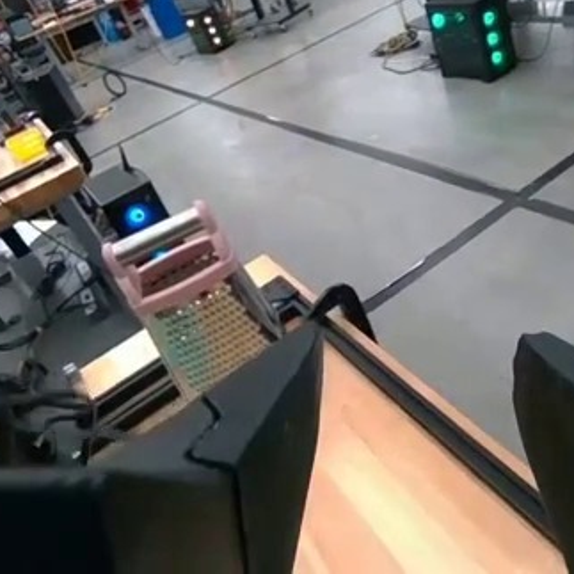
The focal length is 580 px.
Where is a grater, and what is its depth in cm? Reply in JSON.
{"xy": [191, 292], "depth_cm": 56.7}
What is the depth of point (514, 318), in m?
1.864
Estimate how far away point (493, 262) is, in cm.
212.7
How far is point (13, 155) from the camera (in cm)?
190.4
